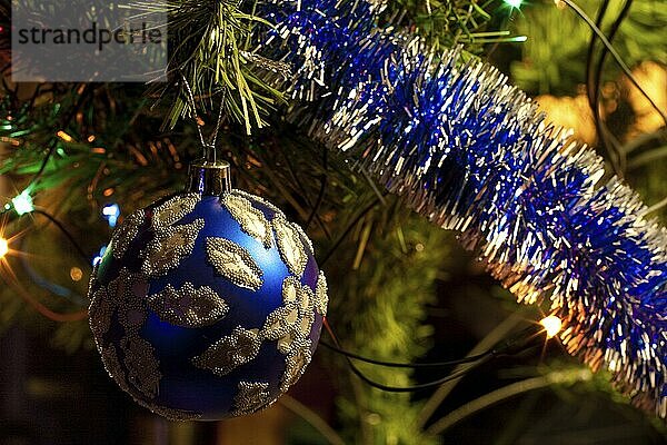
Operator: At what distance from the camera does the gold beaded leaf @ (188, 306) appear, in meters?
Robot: approximately 0.442 m
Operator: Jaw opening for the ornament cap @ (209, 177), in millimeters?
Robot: approximately 15 mm
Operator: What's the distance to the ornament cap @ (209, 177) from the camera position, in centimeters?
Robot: approximately 47.4 cm
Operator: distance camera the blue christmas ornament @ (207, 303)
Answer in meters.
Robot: approximately 0.444 m
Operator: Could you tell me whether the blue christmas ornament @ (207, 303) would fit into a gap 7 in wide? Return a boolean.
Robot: true
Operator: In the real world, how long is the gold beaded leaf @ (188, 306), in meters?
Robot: approximately 0.026 m
